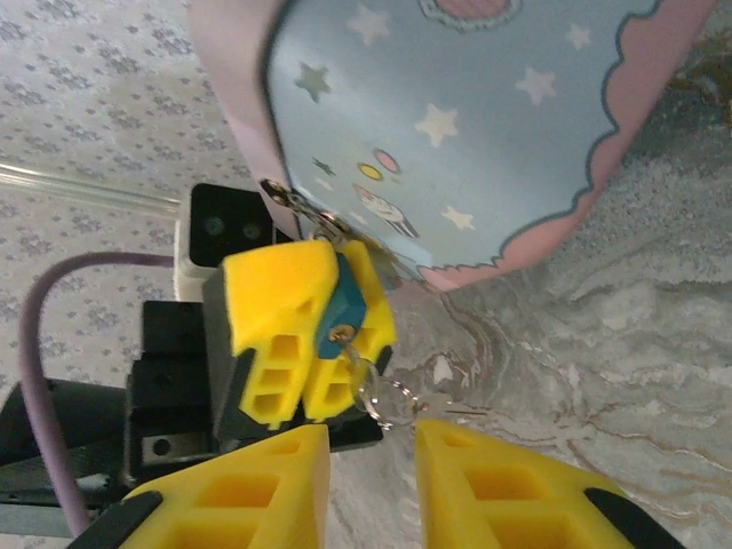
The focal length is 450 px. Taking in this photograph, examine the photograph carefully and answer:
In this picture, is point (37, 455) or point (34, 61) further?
point (34, 61)

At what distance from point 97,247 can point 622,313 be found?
85.7 cm

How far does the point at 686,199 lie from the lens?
6.14 inches

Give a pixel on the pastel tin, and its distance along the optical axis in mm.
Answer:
(480, 137), 74 mm

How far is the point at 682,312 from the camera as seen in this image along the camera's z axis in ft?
0.497

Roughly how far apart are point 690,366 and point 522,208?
11.2 cm

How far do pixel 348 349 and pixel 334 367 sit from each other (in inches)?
0.44

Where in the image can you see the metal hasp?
(300, 211)

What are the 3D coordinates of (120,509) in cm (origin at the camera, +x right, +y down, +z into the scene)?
(-3.4, 3.3, 6.1)

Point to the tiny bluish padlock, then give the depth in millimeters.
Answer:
(345,302), 123 millimeters

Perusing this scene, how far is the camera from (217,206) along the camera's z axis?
196 millimetres

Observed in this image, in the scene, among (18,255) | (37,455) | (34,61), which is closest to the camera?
(37,455)

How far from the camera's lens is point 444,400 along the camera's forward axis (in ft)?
0.906

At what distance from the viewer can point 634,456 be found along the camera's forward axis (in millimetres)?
159

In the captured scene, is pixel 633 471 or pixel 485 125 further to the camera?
pixel 633 471

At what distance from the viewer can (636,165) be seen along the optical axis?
6.97 inches

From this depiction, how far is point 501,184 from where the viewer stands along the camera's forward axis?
3.06 inches

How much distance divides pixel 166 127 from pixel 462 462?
0.744m

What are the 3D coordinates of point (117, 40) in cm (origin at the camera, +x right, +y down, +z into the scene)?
(-30.7, -28.6, 54.1)

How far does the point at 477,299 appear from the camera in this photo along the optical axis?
10.27 inches
